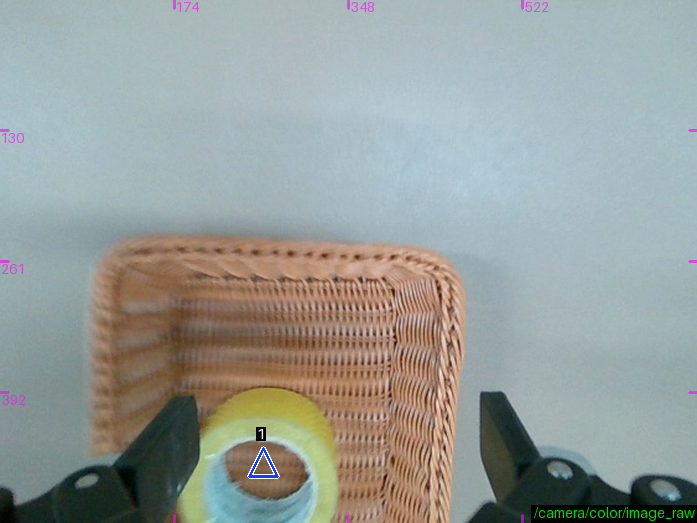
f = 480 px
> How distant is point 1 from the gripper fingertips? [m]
0.246 m
